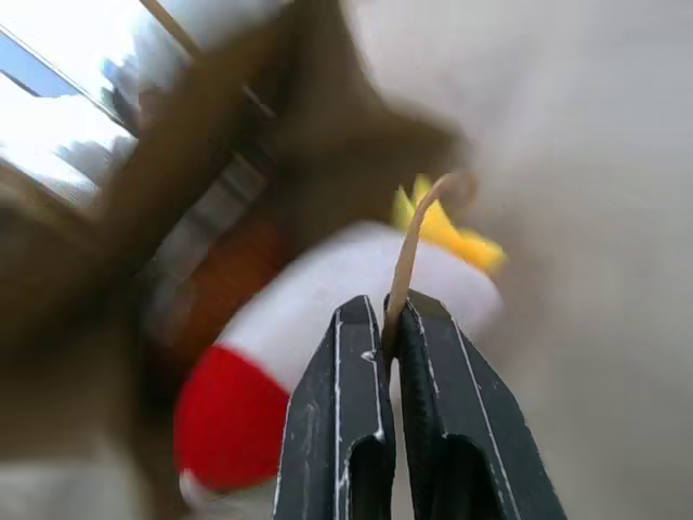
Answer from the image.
1. Can you tell how far the point at <325, 397> is from the camera? Tell me briefly.
Depth: 2.5 inches.
2. Can you tell how far the point at <186, 468> is from the camera? Tell me briefly.
Depth: 4.8 inches.
3. Can you tell how far the point at <404, 312> is from the camera? Tell me briefly.
Depth: 3.3 inches.
4. Can you tell how far the point at <417, 482> is from the camera? Tell me briefly.
Depth: 2.6 inches.
5. Can you tell how far the point at <338, 347> is from the camera? Tell me briefly.
Depth: 2.8 inches.
6. Can you tell how far the point at <334, 415> is from the camera? Tell me briefly.
Depth: 2.4 inches.
7. Give me the depth of the point at <456, 329>. Tell me briefly.
The camera is 2.9 inches from the point at <456, 329>.
